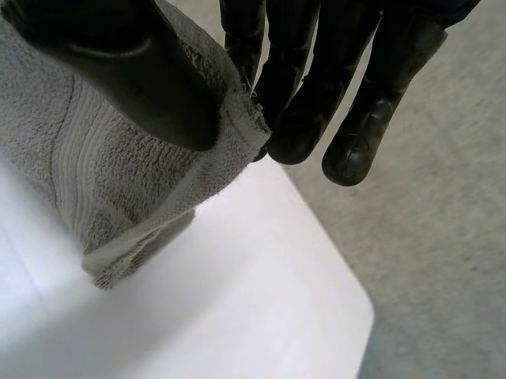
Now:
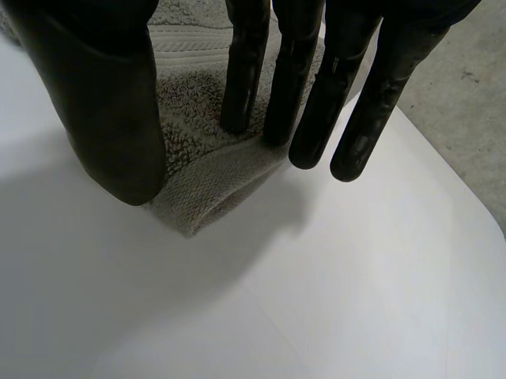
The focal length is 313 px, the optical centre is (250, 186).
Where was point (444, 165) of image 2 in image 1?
[334, 260]
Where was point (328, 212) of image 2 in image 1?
[174, 334]
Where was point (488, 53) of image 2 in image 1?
[368, 181]
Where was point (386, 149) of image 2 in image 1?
[263, 263]
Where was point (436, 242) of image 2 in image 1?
[271, 342]
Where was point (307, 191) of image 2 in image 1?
[163, 321]
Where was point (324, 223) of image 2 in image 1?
[167, 343]
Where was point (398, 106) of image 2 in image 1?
[308, 206]
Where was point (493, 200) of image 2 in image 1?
[372, 289]
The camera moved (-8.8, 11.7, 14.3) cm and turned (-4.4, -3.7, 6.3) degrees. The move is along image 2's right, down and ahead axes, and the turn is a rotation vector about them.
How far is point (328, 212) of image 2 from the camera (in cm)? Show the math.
Match in image 1: (174, 334)
Lens distortion: small
Without the rotation = (174, 334) rotated by (4.4, 3.7, -6.3) degrees = (212, 310)
Shift in x = 212 - 328 = -116 px
Pixels from centre = 212 - 250 = -38 px
Depth = (focal length · move right - pixels from centre · move ahead) / shift = (313 · (-8.8) - (-38) · 14.3) / (-116) = (-2754.4 - (-543.4)) / (-116) = -2211 / (-116) = 19.1 cm
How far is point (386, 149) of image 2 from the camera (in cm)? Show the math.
Match in image 1: (263, 263)
Lens distortion: small
Without the rotation = (263, 263) rotated by (4.4, 3.7, -6.3) degrees = (290, 235)
Shift in x = 290 - 386 = -96 px
Pixels from centre = 290 - 250 = 40 px
Depth = (focal length · move right - pixels from centre · move ahead) / shift = (313 · (-8.8) - 40 · 14.3) / (-96) = (-2754.4 - 572) / (-96) = -3326.4 / (-96) = 34.6 cm
